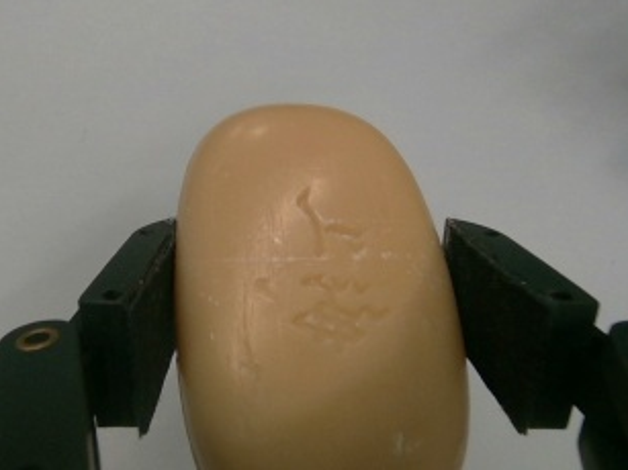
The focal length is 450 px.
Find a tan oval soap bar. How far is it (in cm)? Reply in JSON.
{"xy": [324, 381], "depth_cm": 7.4}
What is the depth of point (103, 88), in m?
0.24
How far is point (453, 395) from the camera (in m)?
0.08
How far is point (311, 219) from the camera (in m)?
0.09
